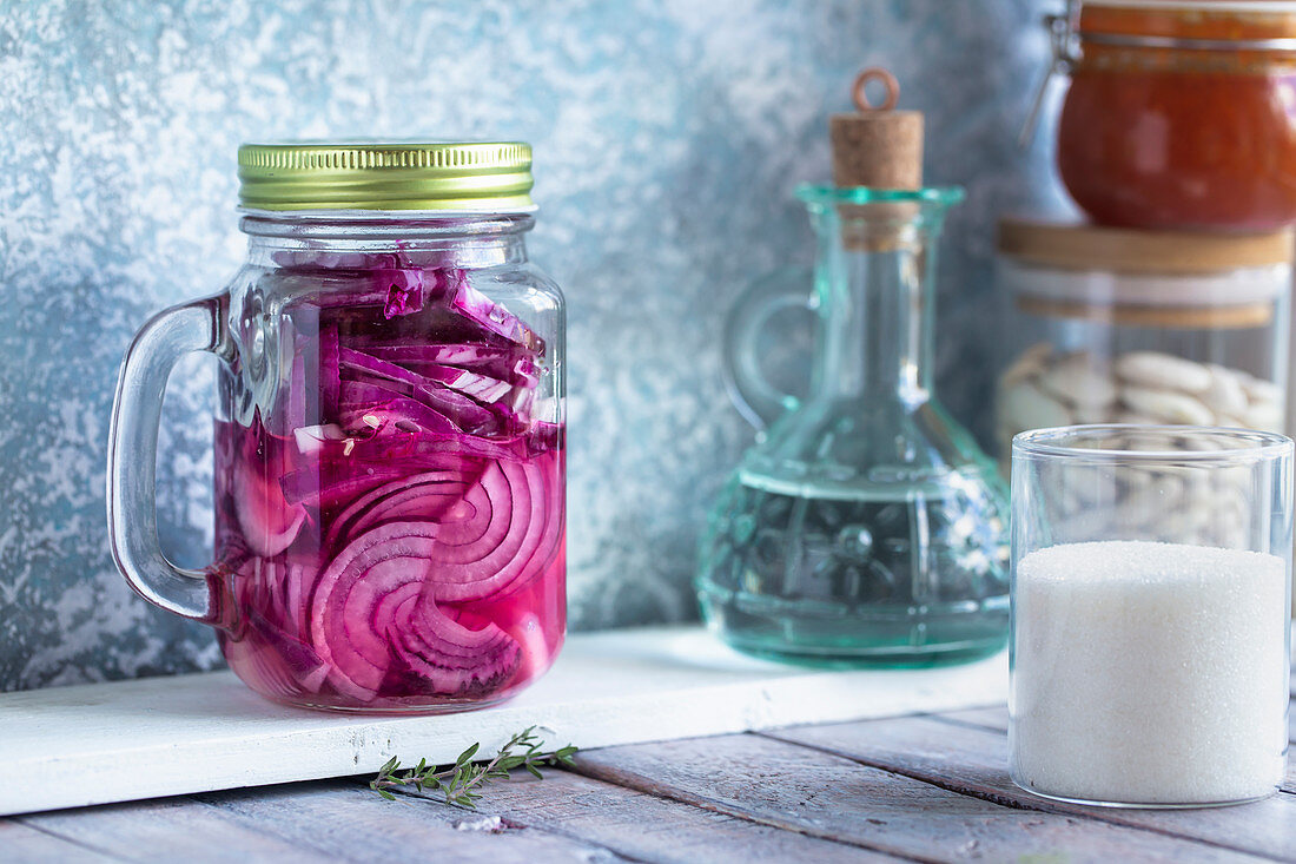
Taking depth into account, what's the distance between the green metal lid at (387, 176) and the cork stopper at (878, 139) (mm)? Answer in a sentence.
A straight line from the green metal lid at (387, 176) to the cork stopper at (878, 139) would be 154 mm long.

How far is the cork stopper from me, looking through this camera (mm)? Answer in a sentence.
Along the camera's viewing axis, the cork stopper is 680 mm out.

Give the 3D distance separating the jar with white beans at (1143, 327) and the glass mason jar with handle at (368, 435). Report lengths in mm. Answer in a sentence.
A string stretched from the jar with white beans at (1143, 327) to the glass mason jar with handle at (368, 435) would measure 252 mm.

the thyme sprig further than 1000 mm from cam
(Y/N)
N

